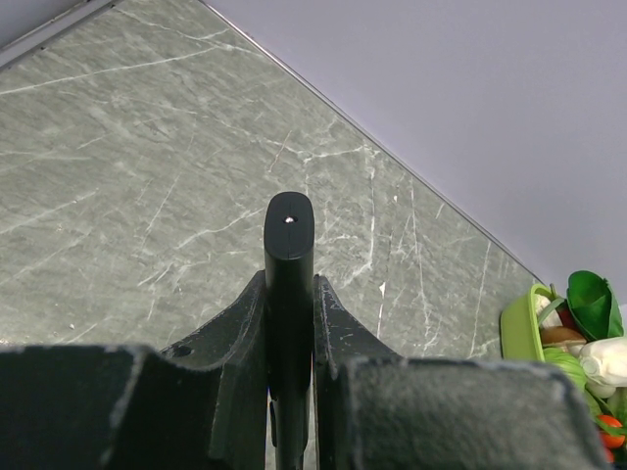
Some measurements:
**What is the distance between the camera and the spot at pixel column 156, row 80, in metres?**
0.482 m

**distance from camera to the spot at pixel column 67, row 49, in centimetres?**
42.6 cm

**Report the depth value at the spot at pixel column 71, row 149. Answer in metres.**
0.378 m

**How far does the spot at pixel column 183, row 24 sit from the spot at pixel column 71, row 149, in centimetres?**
29.3 cm

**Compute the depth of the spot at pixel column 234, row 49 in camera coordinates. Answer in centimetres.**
60.3 cm

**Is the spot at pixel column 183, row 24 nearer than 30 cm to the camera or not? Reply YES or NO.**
NO

